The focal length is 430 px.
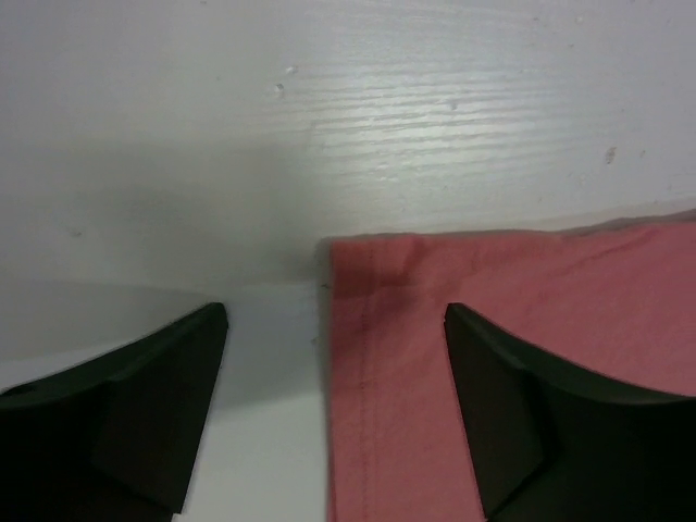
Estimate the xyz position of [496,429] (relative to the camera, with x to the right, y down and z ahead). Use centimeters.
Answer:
(3.4, 3.8, 9.9)

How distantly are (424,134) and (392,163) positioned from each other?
0.052 ft

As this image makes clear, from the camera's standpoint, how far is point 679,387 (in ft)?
0.790

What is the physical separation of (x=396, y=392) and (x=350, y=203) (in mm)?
87

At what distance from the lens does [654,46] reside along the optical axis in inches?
6.48

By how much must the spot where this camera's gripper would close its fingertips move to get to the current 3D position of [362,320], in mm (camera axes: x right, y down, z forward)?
(10, 5, 18)

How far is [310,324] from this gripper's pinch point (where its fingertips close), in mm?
19

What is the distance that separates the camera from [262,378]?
0.546 feet

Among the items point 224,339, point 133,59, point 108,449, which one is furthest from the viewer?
point 224,339

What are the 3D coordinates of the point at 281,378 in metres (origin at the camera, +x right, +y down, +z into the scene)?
(-0.029, 0.045, 0.169)

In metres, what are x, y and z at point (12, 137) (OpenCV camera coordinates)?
(-0.098, -0.037, 0.120)

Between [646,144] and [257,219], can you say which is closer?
[257,219]

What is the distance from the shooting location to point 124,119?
126 mm

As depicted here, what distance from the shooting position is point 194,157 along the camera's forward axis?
0.134 m

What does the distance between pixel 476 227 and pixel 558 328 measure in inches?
2.80

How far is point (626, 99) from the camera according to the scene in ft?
0.554

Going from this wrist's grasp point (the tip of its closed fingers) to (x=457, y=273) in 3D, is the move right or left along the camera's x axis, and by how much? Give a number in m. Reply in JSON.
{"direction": "right", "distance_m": 0.049}

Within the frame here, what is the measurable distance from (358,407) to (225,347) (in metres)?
0.064

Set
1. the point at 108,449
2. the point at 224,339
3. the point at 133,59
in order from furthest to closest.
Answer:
the point at 224,339 > the point at 133,59 > the point at 108,449

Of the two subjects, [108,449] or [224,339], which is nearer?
[108,449]

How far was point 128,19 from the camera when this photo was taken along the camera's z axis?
118mm

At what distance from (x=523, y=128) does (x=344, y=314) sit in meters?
0.099

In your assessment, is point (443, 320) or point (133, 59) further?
point (443, 320)

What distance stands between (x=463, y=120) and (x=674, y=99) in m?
0.099

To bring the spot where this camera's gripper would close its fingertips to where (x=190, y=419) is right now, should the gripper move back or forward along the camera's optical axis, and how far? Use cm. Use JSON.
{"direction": "back", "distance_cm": 3.1}

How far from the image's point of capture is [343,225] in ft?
0.505

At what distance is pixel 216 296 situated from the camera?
0.151 m
